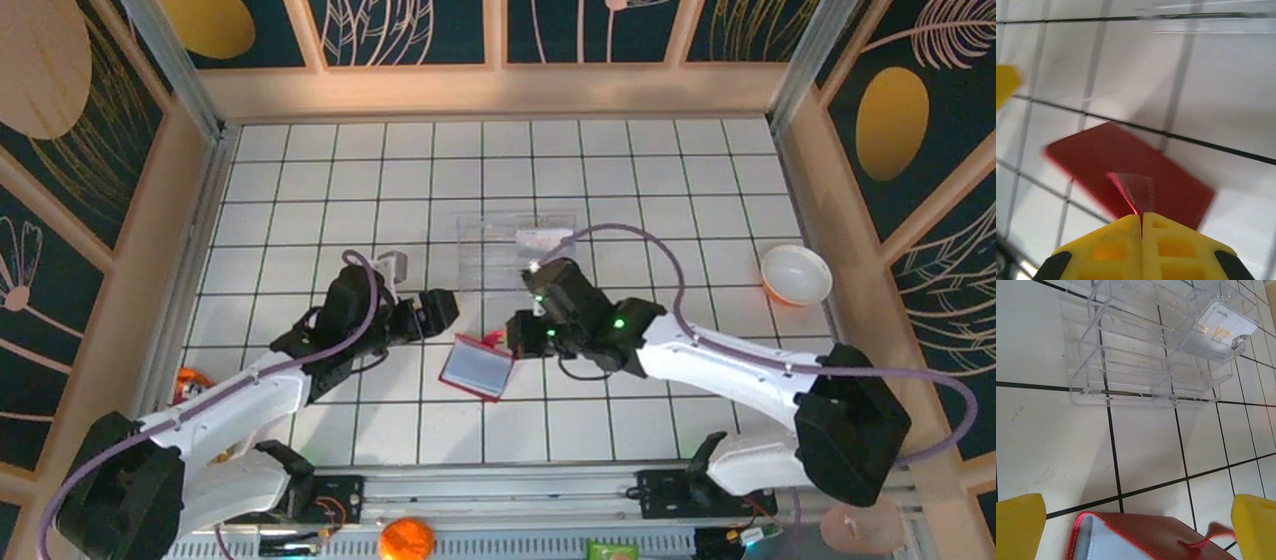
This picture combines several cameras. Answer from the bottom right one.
- range to the pale credit card seen at x=1223, y=324 (centimetres): 23.6
- the spot at pixel x=1270, y=370 depth (from camera) (centimetres): 54.9
- which farther the spot at pixel x=1151, y=329 vs the spot at pixel x=1121, y=521: spot at pixel x=1151, y=329
- camera-to-spot at pixel x=1107, y=459 distance (centimetres): 21.1
- the spot at pixel x=1269, y=517 depth from viewpoint (centimetres): 7.1
